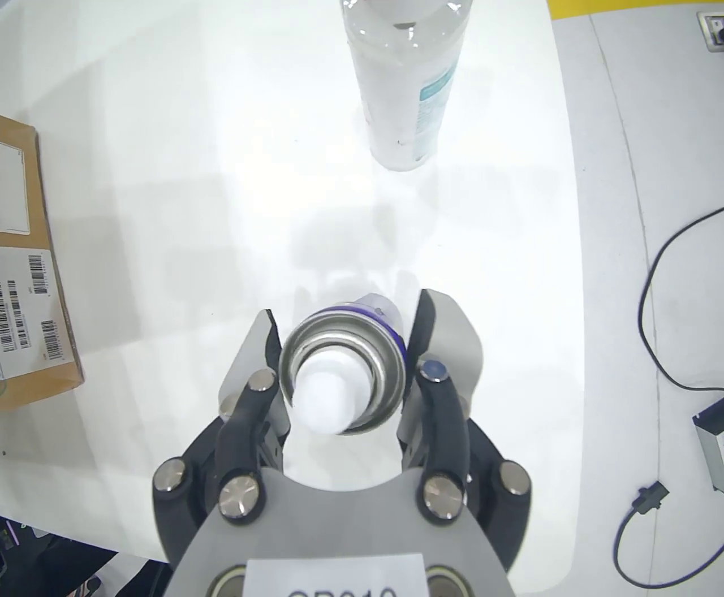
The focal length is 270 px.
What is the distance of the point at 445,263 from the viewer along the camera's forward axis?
0.171m

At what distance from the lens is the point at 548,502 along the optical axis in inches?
7.07

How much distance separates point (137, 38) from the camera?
186 mm

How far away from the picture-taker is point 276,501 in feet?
0.200

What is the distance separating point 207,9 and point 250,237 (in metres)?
0.166

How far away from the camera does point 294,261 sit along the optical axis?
18.7 centimetres

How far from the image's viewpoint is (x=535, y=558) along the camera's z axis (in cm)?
18.5

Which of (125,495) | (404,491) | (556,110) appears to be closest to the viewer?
(404,491)

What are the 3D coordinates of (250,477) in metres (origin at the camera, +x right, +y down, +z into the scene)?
(-0.023, 0.040, 0.063)

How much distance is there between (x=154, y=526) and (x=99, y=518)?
0.233ft

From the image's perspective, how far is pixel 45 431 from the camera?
0.831 feet

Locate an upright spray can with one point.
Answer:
[345, 370]

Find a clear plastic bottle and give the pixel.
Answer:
[404, 84]

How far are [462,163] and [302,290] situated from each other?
12.9 centimetres

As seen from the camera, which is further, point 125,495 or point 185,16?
point 125,495

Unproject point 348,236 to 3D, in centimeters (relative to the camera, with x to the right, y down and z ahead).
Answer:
(-0.3, -4.1, 17.9)

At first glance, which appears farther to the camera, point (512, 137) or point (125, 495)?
point (125, 495)

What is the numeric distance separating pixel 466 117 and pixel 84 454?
0.413 m

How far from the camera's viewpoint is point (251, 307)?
0.647ft
